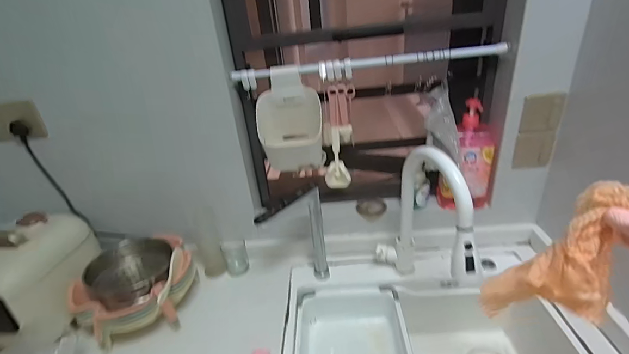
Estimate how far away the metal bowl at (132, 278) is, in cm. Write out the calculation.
Edge pixels: (89, 295), (172, 247)
Real size: about 22.6 cm
Apparent size = sqrt((172 - 89)^2 + (295 - 247)^2) = 96 px
Focal length: about 330 px
Depth = focal length * real size / apparent size = 330 * 22.6 / 96 = 77.7 cm
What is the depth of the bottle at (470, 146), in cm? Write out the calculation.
Edge pixels: (468, 98), (453, 209)
Real size: about 28.1 cm
Apparent size = sqrt((468 - 453)^2 + (209 - 98)^2) = 112 px
Depth = focal length * real size / apparent size = 330 * 28.1 / 112 = 82.8 cm
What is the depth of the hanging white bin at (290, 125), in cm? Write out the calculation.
Edge pixels: (285, 65), (292, 171)
Real size: about 26.1 cm
Apparent size = sqrt((292 - 285)^2 + (171 - 65)^2) = 106 px
Depth = focal length * real size / apparent size = 330 * 26.1 / 106 = 81.3 cm
